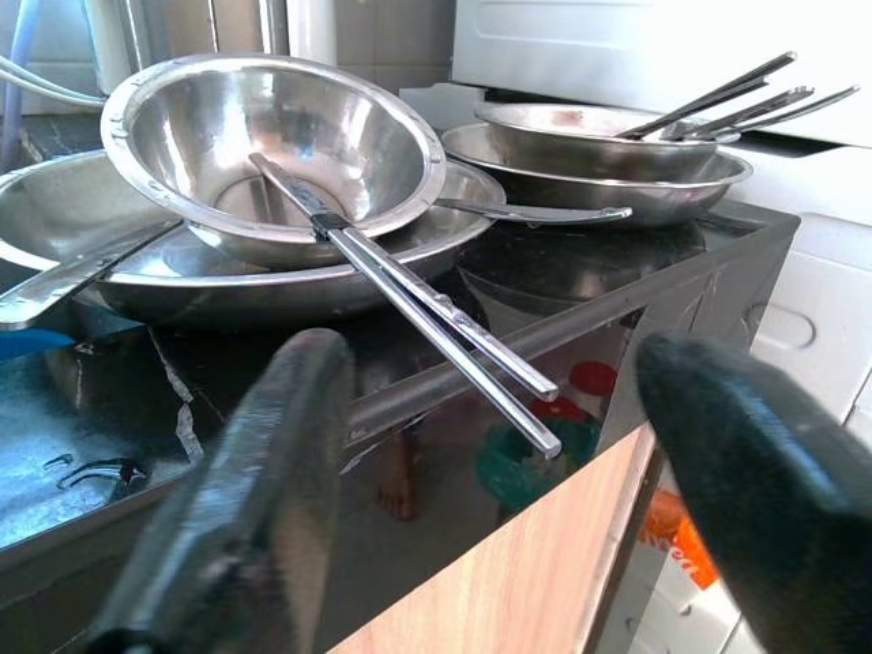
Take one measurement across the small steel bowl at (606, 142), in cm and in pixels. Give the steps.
Physical size ≈ 12.2 cm
Opposite edges: (489, 135), (716, 149)
Size in the image = √((716 − 489)² + (149 − 135)²) = 227 px
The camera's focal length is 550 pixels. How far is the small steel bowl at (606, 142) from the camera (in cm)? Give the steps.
Distance from the camera = focal length × physical size / size in the image = 550 × 12.2 / 227 = 29.6 cm
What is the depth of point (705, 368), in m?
0.080
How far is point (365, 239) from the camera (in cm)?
16.2
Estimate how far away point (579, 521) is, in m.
0.352
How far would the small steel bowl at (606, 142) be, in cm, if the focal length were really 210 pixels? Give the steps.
Distance from the camera = focal length × physical size / size in the image = 210 × 12.2 / 227 = 11.3 cm
